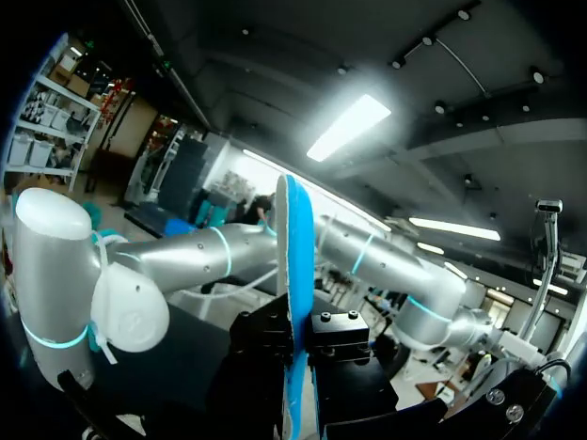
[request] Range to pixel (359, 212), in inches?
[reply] I'd estimate 190.9 in.
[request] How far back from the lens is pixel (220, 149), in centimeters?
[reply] Somewhere near 444.2 cm.
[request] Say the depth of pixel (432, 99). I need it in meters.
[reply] It's roughly 1.524 m from the lens.
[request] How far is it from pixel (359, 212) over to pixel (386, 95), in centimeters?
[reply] It's about 327.5 cm.
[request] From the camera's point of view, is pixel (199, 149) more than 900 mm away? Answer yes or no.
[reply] yes
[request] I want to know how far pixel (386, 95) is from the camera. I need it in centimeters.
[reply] That's 191.3 cm.
